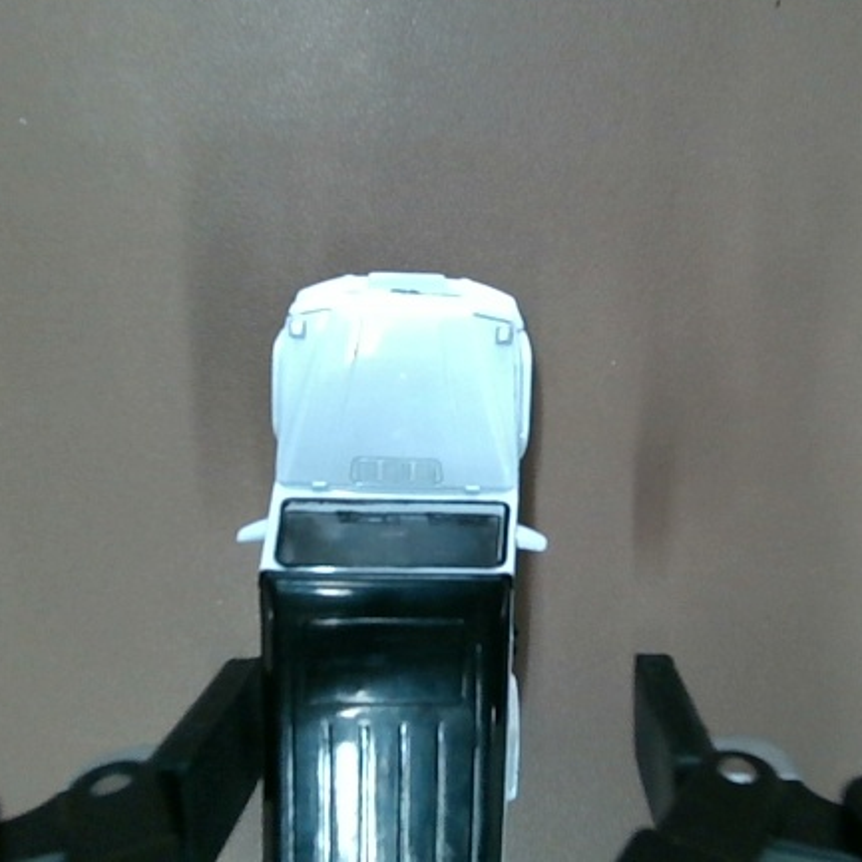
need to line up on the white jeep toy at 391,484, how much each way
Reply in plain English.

0.010 m to the left and 0.047 m up.

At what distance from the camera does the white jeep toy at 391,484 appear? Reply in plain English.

Roughly 0.145 m.

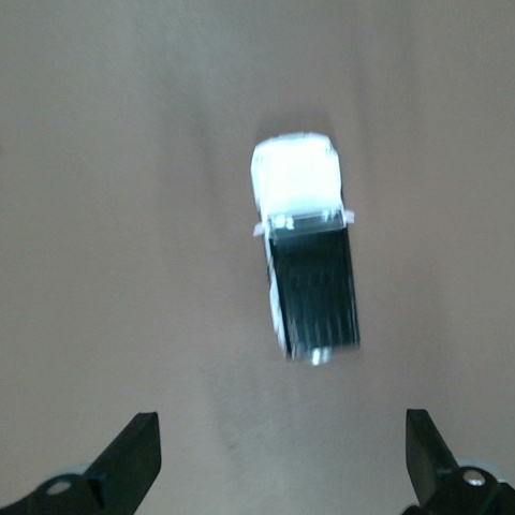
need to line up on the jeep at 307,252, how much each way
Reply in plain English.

0.008 m to the right and 0.061 m up.

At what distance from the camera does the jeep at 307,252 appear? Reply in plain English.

Roughly 0.240 m.

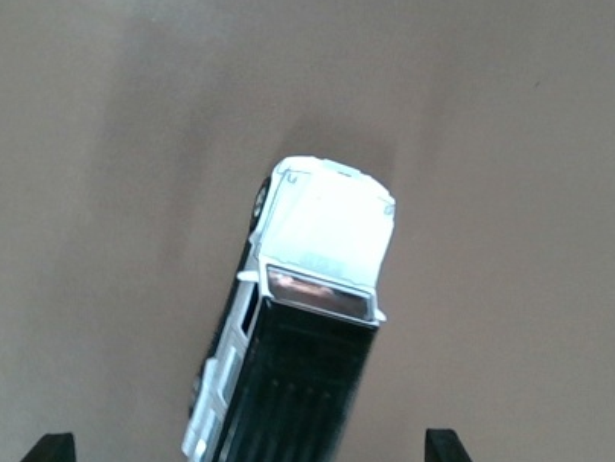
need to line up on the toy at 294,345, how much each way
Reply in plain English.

0.012 m to the right and 0.016 m up.

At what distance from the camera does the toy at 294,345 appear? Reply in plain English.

Roughly 0.203 m.

